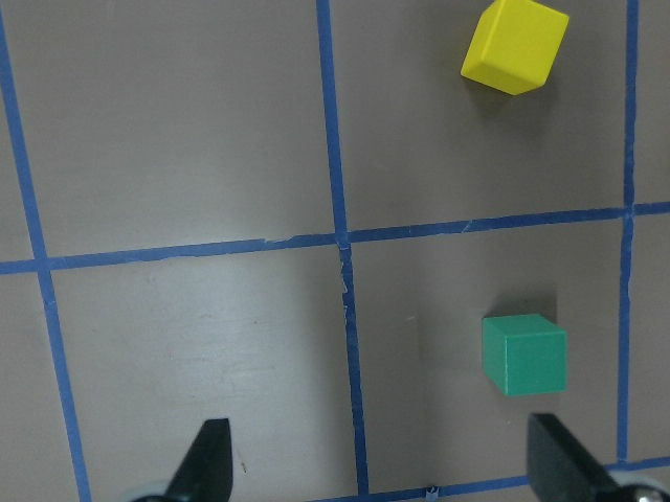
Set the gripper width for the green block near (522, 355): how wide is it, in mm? I'd estimate 67 mm.
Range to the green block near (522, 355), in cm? 36.7 cm.
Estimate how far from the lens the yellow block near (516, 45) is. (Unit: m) I'd say 0.331 m.
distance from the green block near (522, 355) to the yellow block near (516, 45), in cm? Approximately 22.3 cm.
